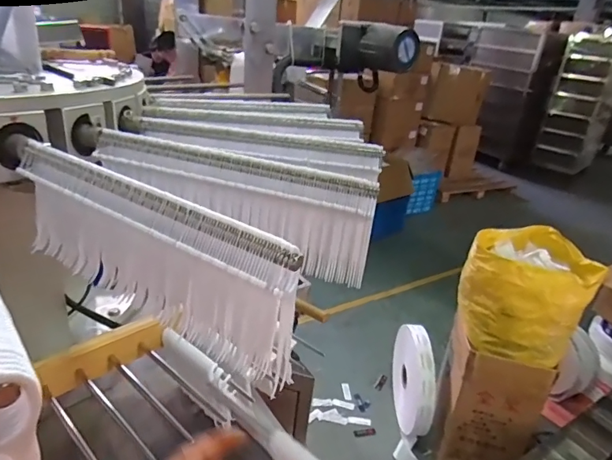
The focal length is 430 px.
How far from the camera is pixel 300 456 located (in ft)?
0.92

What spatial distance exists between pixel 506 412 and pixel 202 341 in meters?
1.44

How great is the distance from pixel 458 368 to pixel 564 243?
541 mm

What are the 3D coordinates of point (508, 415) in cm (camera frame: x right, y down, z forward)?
(64.2, 58.7, 137.6)

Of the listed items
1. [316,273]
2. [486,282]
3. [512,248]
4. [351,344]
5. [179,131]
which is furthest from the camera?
[351,344]

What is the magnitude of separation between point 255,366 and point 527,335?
124.8cm

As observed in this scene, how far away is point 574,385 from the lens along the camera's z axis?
1.88 m

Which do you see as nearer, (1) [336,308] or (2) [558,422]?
(2) [558,422]

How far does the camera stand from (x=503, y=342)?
130.2 centimetres

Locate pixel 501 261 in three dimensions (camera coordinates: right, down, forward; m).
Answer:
(0.573, 0.092, 1.272)

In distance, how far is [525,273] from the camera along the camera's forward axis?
1.22 meters

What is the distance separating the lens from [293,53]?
2.481 feet

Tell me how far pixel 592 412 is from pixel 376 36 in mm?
1466

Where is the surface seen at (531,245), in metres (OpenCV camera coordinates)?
(0.793, 0.056, 1.525)

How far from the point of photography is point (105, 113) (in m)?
0.35

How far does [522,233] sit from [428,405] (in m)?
0.70

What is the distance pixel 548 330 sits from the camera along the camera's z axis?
4.071 feet

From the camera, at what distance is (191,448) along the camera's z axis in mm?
318

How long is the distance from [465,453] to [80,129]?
1.61 metres

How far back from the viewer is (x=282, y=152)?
0.38 m

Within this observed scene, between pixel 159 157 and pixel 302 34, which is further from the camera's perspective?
pixel 302 34

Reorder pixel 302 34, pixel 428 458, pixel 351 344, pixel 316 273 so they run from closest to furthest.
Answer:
pixel 316 273 → pixel 302 34 → pixel 428 458 → pixel 351 344

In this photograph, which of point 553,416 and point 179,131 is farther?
point 553,416
